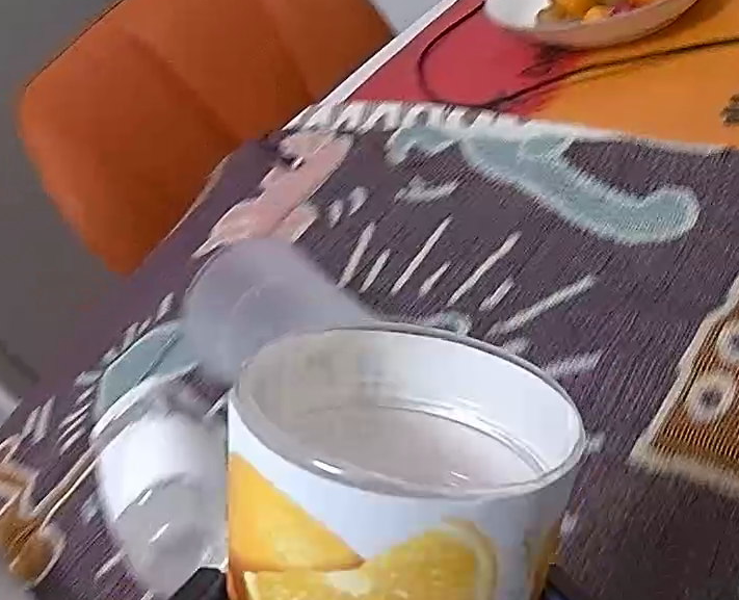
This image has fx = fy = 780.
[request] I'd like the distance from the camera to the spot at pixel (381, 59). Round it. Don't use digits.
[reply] Seventy-two centimetres
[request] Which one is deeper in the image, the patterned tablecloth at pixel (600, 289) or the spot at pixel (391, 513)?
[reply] The patterned tablecloth at pixel (600, 289)
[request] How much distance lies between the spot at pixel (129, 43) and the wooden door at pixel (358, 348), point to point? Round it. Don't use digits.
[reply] Can't see any wooden door
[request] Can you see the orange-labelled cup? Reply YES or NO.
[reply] YES
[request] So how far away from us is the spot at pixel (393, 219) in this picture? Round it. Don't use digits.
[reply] Fifty centimetres
